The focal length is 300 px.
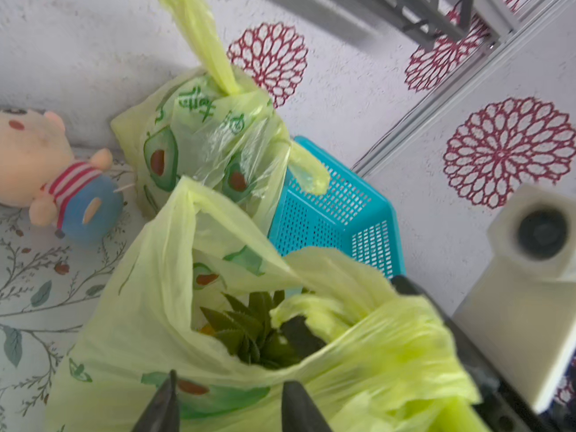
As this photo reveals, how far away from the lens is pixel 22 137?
26.8 centimetres

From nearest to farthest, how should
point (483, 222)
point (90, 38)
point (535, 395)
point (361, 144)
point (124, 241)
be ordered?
point (535, 395) < point (90, 38) < point (124, 241) < point (483, 222) < point (361, 144)

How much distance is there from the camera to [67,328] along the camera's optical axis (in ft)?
0.918

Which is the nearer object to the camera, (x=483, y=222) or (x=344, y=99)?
(x=344, y=99)

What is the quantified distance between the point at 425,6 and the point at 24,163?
0.478 metres

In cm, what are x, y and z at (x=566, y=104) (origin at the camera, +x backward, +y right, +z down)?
(-63.5, 48.9, -18.4)

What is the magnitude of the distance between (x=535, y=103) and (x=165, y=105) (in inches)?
27.54

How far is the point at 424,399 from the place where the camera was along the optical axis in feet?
0.342

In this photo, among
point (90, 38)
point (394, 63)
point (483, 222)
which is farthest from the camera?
point (483, 222)

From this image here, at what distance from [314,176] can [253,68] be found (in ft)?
0.655

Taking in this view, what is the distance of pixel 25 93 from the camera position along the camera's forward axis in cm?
31.1

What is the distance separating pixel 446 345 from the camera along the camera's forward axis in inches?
4.47

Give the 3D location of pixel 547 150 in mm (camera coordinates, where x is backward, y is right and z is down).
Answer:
(-651, 475, -111)

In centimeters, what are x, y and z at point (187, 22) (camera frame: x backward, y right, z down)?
(-22.6, -7.8, -14.0)

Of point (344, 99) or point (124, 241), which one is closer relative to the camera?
point (124, 241)

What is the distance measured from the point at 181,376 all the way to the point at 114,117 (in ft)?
1.321

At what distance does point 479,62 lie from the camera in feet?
2.286

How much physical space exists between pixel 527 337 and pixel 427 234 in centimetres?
69.2

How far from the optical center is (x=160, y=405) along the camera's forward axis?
7.4 centimetres

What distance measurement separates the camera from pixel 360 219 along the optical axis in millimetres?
676

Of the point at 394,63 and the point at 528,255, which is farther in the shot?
the point at 394,63

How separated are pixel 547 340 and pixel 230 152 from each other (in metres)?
0.240

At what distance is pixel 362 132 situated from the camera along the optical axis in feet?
2.635
